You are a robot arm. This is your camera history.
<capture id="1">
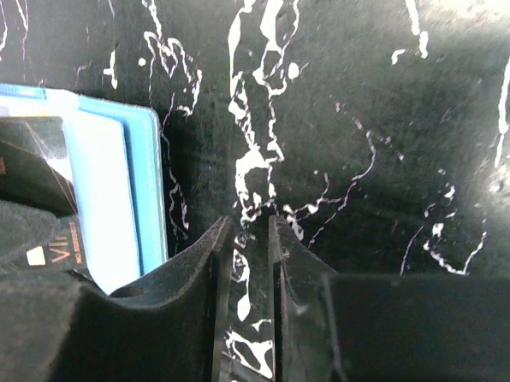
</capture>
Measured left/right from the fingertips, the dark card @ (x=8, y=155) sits 12 centimeters left.
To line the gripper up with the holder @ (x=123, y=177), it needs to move 6 centimeters left.
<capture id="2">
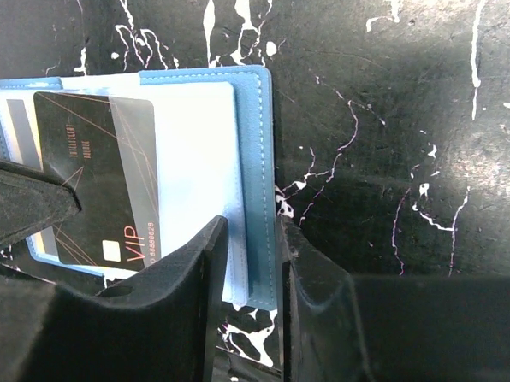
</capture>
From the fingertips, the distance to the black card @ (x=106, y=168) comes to 7 centimeters.
